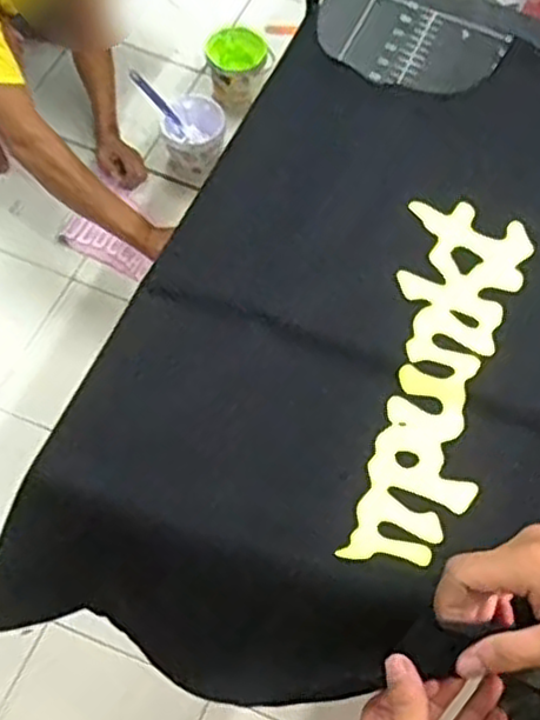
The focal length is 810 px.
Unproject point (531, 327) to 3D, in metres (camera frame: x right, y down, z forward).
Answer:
(0.213, -0.026, 0.648)

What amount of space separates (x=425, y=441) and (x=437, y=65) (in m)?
0.393

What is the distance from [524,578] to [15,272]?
1569 mm

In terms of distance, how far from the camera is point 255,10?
7.340 feet

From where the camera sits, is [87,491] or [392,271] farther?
[392,271]

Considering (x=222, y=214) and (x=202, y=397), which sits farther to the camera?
(x=222, y=214)

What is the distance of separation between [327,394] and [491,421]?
12.7cm

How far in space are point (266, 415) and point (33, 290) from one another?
4.162ft

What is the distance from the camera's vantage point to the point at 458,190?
71.1 centimetres

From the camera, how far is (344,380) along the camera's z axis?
622mm

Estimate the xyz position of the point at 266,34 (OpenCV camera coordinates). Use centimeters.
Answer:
(-0.1, -75.3, 199.5)

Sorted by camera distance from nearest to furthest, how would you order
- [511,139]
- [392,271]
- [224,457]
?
1. [224,457]
2. [392,271]
3. [511,139]

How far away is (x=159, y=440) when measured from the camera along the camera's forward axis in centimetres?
60.0

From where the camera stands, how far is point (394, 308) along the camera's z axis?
655 mm

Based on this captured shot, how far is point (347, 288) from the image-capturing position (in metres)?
0.666

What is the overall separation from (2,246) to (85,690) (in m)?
0.968

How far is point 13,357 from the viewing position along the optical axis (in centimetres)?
168.0

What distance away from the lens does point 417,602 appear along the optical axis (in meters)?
0.528

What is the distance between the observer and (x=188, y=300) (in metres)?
0.652

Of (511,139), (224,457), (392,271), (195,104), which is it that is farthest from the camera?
(195,104)

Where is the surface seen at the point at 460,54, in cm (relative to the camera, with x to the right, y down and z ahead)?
(18.5, -29.1, 79.8)

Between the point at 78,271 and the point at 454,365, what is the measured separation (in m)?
1.305

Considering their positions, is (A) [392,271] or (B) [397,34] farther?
(B) [397,34]
